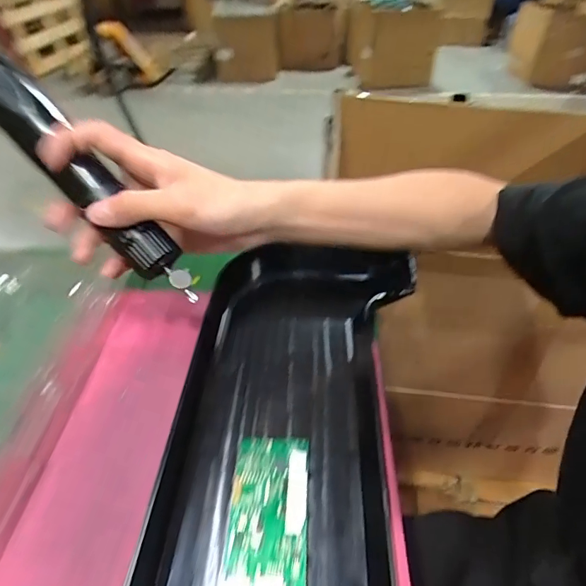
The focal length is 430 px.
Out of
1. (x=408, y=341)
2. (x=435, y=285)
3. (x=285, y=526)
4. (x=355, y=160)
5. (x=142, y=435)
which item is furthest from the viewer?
(x=355, y=160)

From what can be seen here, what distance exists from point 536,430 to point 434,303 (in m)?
0.35

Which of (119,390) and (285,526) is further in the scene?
(119,390)

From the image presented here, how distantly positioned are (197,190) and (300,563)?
0.779 ft

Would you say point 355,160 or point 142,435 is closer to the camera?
point 142,435

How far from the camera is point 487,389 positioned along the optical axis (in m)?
0.64

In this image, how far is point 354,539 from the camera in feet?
0.88

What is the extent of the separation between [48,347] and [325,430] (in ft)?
0.80

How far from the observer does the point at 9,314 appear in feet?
1.31

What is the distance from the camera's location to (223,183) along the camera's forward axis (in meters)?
0.30

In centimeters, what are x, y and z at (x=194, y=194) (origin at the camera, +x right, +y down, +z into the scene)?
(-6.4, -6.5, 28.9)

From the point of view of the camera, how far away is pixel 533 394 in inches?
25.01

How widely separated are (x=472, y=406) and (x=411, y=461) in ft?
0.83

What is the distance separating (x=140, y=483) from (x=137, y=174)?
212mm

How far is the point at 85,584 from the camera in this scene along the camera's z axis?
0.868ft

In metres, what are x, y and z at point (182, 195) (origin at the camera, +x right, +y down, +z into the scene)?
(-0.072, -0.064, 0.286)

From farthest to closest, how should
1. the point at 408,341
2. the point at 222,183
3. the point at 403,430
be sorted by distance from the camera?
1. the point at 403,430
2. the point at 408,341
3. the point at 222,183

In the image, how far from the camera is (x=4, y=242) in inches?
86.93

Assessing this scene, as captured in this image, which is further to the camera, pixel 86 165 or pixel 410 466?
pixel 410 466

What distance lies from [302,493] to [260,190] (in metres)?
0.21

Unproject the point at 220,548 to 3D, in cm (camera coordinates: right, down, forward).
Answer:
(-4.3, 15.5, 27.1)

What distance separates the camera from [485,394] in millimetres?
644

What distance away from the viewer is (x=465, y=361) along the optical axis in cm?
59.9
